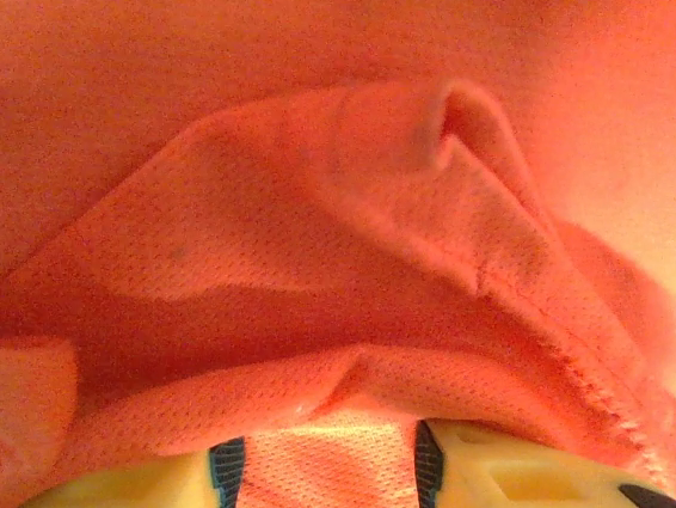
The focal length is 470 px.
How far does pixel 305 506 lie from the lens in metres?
0.10

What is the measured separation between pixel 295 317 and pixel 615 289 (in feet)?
0.23

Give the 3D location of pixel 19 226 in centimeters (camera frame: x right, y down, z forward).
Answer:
(-4.7, -0.4, 6.7)

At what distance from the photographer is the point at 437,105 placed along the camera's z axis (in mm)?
74

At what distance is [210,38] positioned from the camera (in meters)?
0.06

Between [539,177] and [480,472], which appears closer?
[480,472]

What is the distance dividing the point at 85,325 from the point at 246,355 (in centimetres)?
2.6

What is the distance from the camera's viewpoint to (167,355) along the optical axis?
0.254 feet

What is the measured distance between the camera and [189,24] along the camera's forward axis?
0.06 metres

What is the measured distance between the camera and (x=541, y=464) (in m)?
0.07

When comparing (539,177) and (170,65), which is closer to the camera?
(170,65)

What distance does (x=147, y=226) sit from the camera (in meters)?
0.07

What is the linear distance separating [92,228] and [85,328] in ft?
0.06

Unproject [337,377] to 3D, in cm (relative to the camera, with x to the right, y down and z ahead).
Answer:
(0.0, 2.0, 7.6)

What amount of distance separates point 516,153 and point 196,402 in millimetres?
66

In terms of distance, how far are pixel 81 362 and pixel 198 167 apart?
1.49 inches

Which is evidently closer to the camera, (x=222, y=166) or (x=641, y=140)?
(x=222, y=166)

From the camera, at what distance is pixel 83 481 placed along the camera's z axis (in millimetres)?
63

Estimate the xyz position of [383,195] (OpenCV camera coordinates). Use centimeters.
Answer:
(0.7, -0.9, 7.5)

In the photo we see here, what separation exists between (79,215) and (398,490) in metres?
0.08

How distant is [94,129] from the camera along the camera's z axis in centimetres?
6.4
